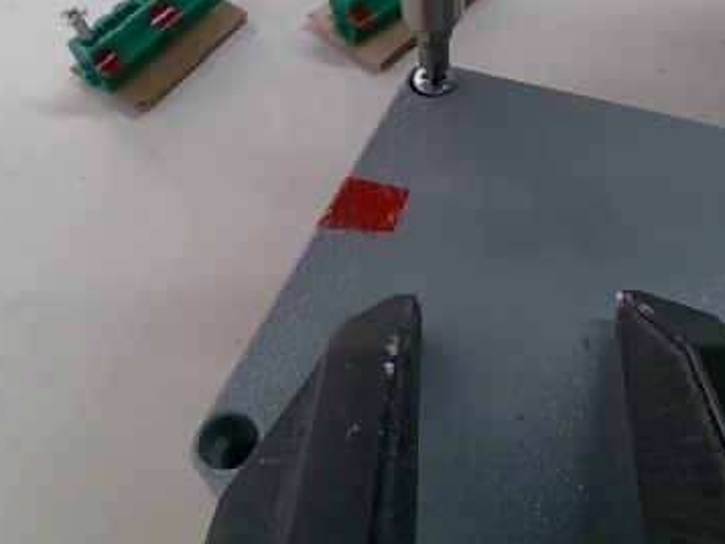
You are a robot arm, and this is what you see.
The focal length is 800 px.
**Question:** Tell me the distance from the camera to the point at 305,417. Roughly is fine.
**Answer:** 7 centimetres

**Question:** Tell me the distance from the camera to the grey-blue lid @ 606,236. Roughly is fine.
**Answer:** 11 centimetres

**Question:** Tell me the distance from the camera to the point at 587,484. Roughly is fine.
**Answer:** 9 centimetres

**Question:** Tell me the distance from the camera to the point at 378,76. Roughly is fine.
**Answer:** 22 centimetres

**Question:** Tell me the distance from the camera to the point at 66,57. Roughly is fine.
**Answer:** 24 centimetres

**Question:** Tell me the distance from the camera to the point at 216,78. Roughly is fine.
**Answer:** 23 centimetres

